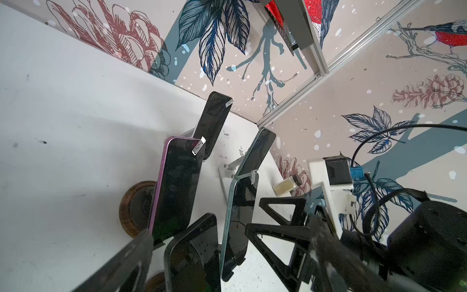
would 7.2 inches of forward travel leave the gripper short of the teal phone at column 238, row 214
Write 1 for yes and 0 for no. 0
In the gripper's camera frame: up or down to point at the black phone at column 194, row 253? down
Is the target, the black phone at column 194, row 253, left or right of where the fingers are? left
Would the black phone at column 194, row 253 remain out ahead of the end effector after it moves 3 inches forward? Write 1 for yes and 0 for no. 0
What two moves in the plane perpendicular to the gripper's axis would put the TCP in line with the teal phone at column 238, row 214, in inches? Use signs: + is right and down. (+0.4, +4.1)
